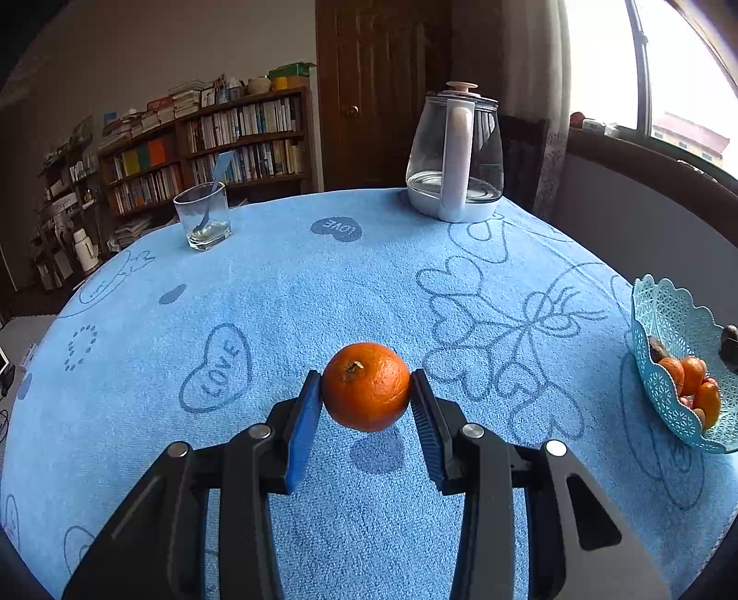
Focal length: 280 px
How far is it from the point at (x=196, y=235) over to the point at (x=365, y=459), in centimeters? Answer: ~34.3 centimeters.
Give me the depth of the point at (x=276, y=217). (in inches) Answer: ~15.4 inches.
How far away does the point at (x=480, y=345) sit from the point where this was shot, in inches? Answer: ~7.9 inches.
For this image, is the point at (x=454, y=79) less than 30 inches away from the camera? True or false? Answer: False.
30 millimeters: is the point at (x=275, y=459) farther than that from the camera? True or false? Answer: True.
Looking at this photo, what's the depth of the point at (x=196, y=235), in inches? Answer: ~12.7 inches.
